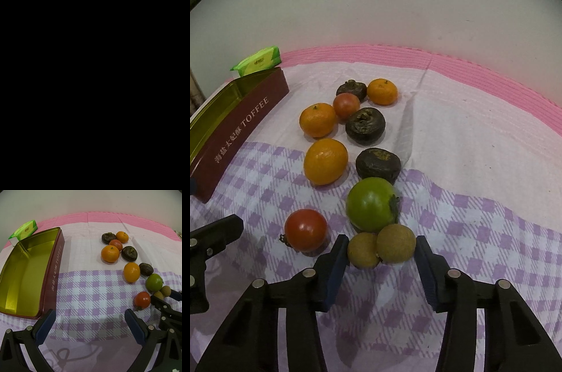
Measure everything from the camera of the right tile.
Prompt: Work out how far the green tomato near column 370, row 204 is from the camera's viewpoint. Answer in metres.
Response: approx. 0.108 metres

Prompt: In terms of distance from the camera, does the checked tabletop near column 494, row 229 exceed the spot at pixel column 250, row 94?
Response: nope

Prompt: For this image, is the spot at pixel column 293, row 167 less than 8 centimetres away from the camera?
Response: nope

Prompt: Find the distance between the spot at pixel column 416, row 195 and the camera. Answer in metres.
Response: approx. 0.130 metres

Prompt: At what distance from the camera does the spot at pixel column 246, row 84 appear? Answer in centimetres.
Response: approx. 24.5 centimetres

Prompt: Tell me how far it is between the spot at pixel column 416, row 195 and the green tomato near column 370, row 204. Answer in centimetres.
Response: approx. 4.0 centimetres

